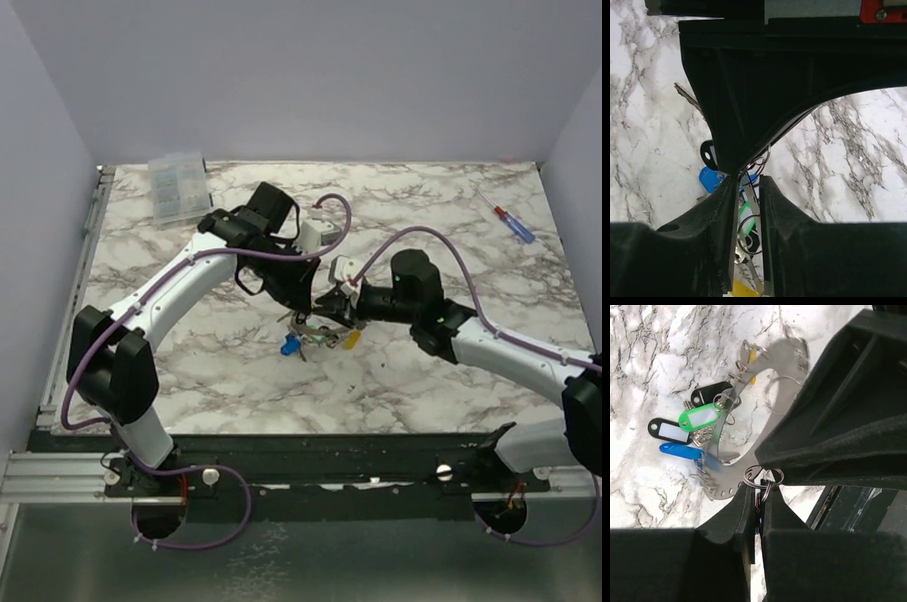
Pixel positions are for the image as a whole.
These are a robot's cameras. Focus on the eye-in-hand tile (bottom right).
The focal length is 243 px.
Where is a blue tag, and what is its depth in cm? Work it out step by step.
Location: (681, 450)
Edges: (660, 445), (702, 456)
Span in the image = √((702 - 660)² + (456 - 445)²) = 43 px
Real span ≈ 4.6 cm
Distance = focal length × real span / span in the image = 243 × 4.6 / 43 = 26.0 cm
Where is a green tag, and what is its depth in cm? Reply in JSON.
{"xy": [699, 418], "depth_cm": 25.9}
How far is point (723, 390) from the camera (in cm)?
27.2
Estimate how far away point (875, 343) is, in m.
0.093
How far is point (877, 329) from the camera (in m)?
0.093
